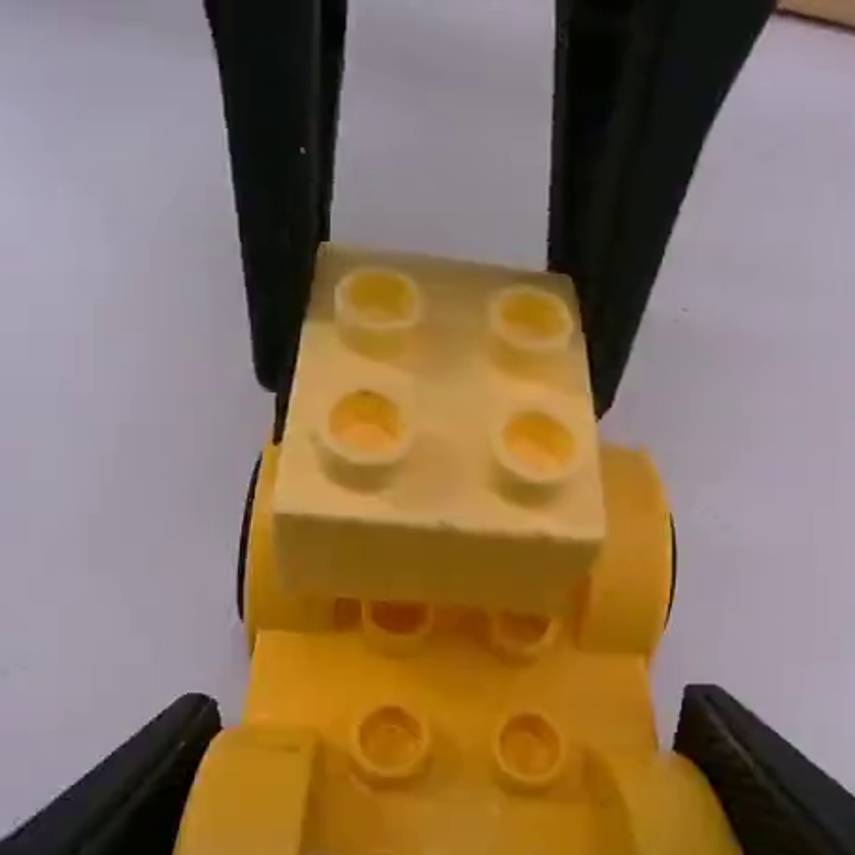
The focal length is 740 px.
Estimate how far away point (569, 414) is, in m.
0.08
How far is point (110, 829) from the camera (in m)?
0.06
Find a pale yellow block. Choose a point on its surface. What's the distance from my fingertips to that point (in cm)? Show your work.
Where the fingertips would meet: pixel (458, 733), depth ~ 9.5 cm
Pale yellow block: pixel (446, 397), depth ~ 7.7 cm
Ahead = object depth - fingertip depth = 7.7 - 9.5 = -1.8 cm
Right of the fingertips ~ -0.1 cm
Down from the fingertips ~ -4.2 cm
Total distance = sqrt(ahead**2 + right**2 + down**2) = sqrt((-1.8)**2 + (-0.1)**2 + (-4.2)**2) = 4.6 cm
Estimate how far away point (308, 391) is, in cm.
7.5
